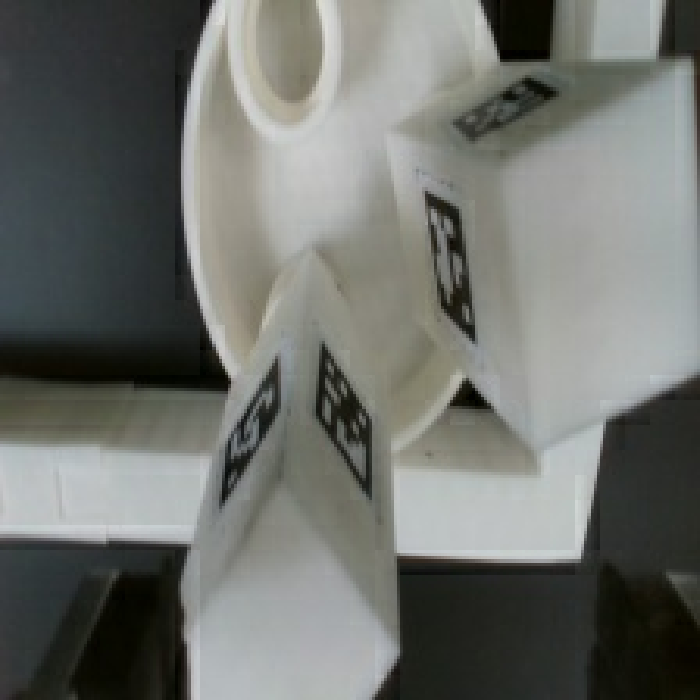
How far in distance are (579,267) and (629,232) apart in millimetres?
10

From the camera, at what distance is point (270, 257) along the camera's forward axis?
0.18 metres

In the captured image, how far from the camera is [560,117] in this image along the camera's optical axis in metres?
0.10

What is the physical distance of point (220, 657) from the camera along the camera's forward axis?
0.331 feet

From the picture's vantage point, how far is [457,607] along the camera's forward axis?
224 mm

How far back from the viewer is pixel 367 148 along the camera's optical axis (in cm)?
17.5

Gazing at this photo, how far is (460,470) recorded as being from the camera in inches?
6.98

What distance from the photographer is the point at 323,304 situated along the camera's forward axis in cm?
14.7

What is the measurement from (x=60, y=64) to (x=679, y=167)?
184mm

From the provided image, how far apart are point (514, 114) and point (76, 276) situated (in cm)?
16.0

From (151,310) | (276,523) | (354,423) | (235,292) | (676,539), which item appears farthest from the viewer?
(676,539)

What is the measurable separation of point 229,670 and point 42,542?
0.15 metres

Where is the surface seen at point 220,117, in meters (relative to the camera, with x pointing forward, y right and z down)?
(0.159, -0.043, -0.041)

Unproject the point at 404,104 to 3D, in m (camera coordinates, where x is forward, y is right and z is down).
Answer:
(0.171, 0.017, -0.047)

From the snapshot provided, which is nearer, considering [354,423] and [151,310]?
[354,423]

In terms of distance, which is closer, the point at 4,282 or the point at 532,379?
the point at 532,379

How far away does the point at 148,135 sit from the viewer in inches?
6.96

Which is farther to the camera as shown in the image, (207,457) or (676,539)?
(676,539)

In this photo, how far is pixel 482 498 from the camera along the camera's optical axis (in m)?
0.18

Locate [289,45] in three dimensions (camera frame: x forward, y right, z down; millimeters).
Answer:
(165, -22, -56)

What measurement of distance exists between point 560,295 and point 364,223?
0.299 feet

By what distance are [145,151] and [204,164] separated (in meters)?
0.04

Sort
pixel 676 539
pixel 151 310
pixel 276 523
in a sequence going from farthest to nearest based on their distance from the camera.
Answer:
1. pixel 676 539
2. pixel 151 310
3. pixel 276 523
